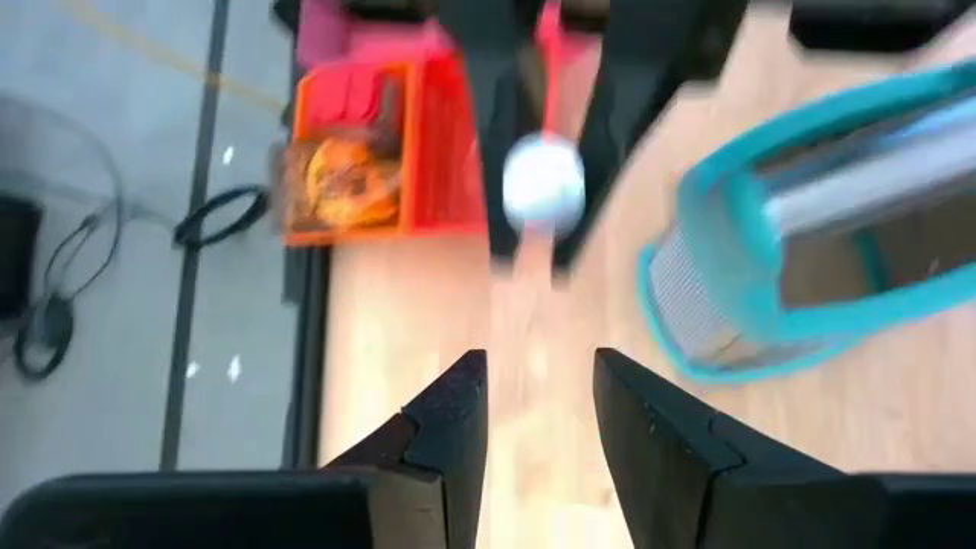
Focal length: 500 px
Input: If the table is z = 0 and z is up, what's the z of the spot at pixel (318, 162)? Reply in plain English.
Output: It's 1.9in up.
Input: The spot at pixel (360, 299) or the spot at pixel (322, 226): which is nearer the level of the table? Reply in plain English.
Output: It's the spot at pixel (360, 299).
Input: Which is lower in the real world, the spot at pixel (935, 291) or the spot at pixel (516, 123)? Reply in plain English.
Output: The spot at pixel (935, 291) is lower.
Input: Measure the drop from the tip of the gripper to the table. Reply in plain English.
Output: The drop is 10.9in.
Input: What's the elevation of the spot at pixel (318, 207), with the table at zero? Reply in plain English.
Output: Its height is 1.8in.
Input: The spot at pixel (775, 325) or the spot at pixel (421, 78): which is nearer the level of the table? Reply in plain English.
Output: It's the spot at pixel (421, 78).
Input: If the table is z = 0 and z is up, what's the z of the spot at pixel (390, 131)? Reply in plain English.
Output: It's 2.2in up.
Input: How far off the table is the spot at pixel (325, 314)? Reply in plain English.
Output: Its height is 0.0in.
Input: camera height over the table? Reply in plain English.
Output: It's 15.2in up.
